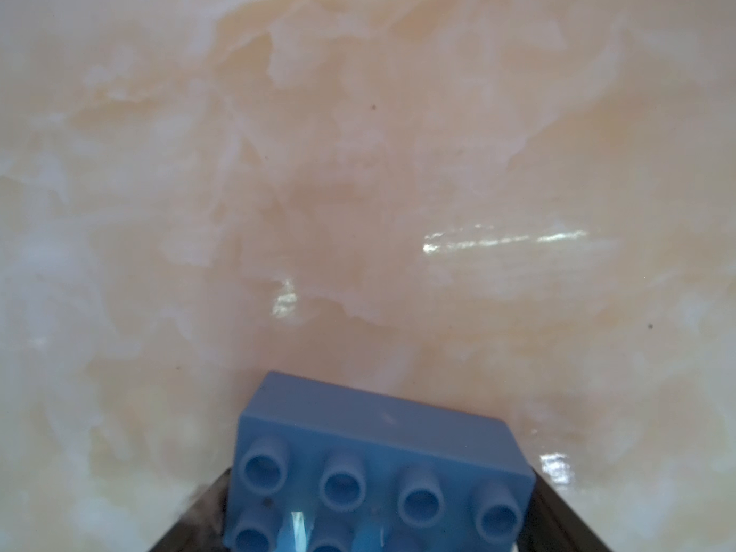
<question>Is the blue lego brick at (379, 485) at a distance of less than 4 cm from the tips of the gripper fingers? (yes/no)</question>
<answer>Yes.</answer>
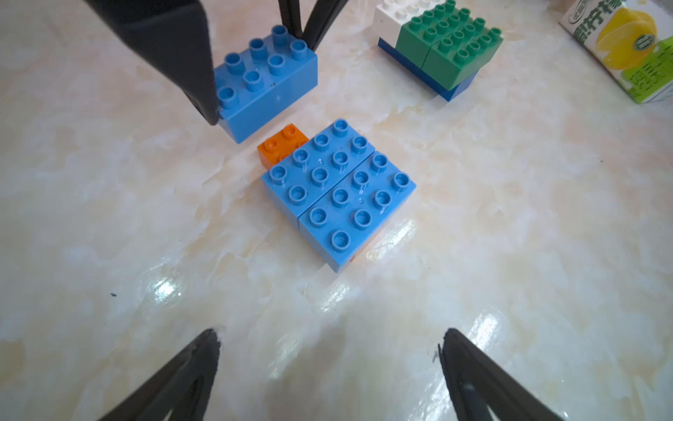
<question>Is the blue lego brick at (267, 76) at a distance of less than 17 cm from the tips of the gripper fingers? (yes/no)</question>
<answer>Yes.</answer>
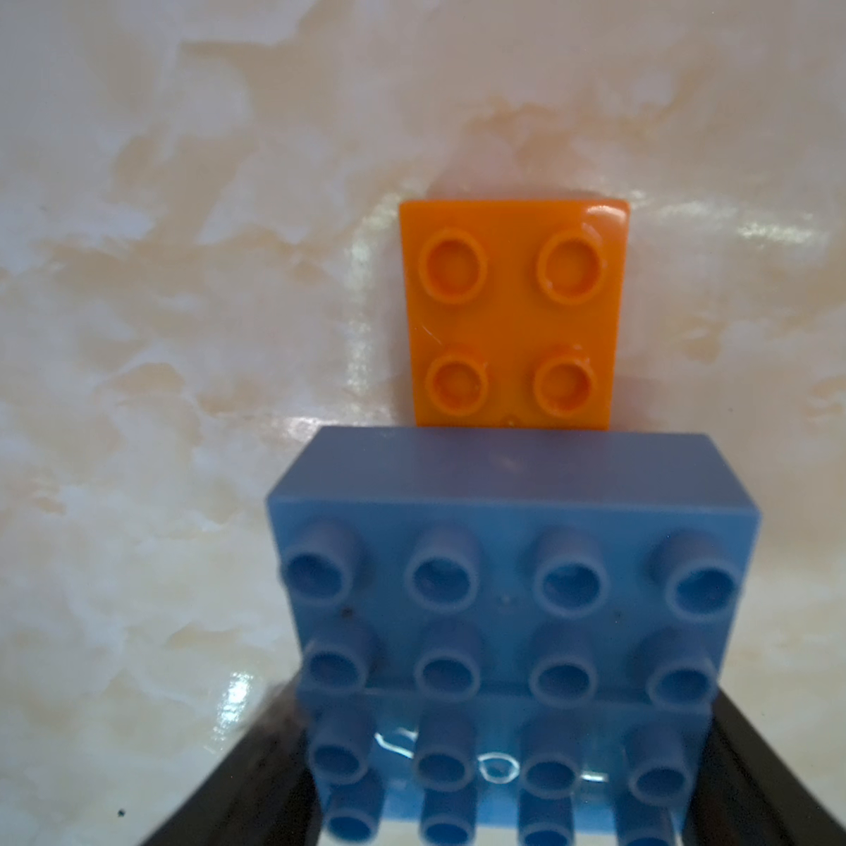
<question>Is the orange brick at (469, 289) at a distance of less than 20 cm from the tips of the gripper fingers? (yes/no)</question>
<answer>Yes.</answer>
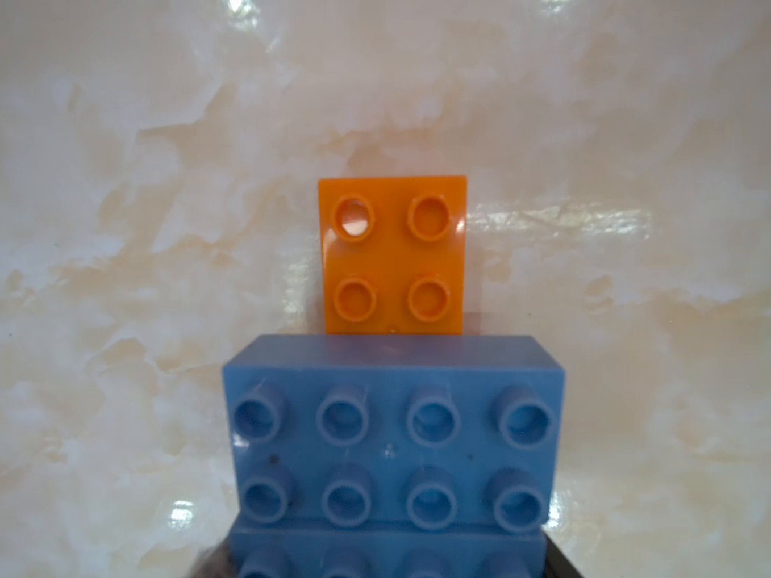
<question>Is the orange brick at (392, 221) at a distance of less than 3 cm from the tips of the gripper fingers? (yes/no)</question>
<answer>No.</answer>
